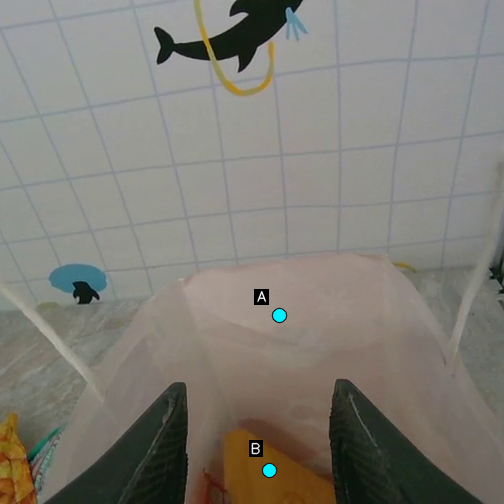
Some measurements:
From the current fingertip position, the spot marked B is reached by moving 0.7 cm to the right, 15.8 cm down and 9.7 cm forward.
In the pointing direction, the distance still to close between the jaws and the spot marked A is 12.1 cm.
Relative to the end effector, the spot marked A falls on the right.
